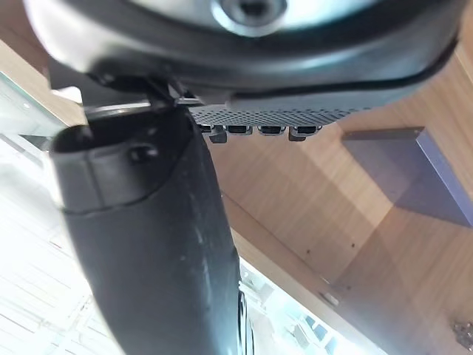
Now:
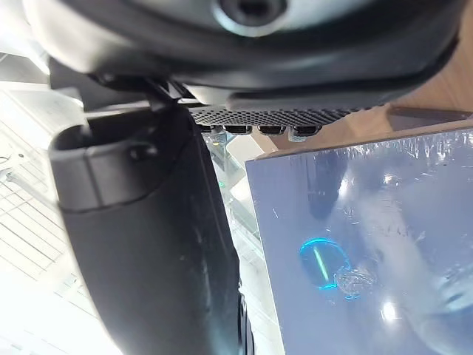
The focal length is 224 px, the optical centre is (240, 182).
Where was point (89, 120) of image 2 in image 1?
on the gripper
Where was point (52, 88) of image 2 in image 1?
on the gripper
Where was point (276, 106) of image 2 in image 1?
on the gripper
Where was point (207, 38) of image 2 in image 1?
on the gripper
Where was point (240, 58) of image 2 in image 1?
on the gripper
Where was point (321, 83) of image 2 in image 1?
on the gripper
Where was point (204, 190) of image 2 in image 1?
on the gripper
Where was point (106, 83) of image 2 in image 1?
on the gripper
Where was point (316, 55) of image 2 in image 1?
on the gripper
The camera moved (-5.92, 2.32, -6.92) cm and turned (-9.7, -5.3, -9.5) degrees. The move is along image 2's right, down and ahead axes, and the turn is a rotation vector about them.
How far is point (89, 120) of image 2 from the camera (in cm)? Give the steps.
In image 1: it moves with the camera, so can't triangulate
Depth ≈ 5.0 cm
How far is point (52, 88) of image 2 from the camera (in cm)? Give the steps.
In image 1: it moves with the camera, so can't triangulate
Depth ≈ 5.4 cm
